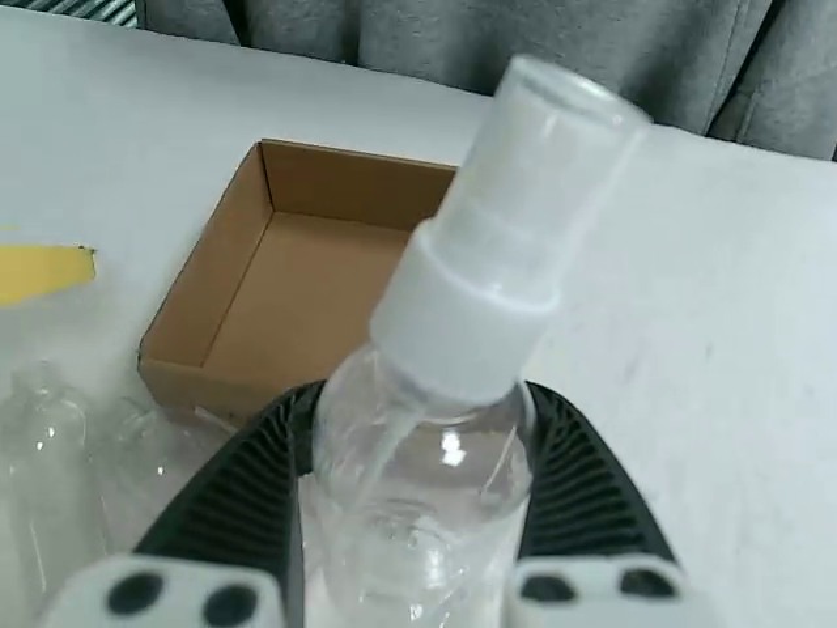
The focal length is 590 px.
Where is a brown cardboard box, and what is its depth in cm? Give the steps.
Pixel: (271, 300)
Edge pixels: (213, 411), (357, 153)
Apparent size = √((357 − 213)² + (411 − 153)²) = 295 px
Actual size ≈ 16.0 cm
Depth = focal length × actual size ÷ apparent size = 590 × 16.0 ÷ 295 = 32.0 cm
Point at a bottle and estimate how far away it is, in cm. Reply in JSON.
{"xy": [442, 465], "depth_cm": 11.6}
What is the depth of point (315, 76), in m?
0.492
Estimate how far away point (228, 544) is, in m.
0.086
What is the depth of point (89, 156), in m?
0.403
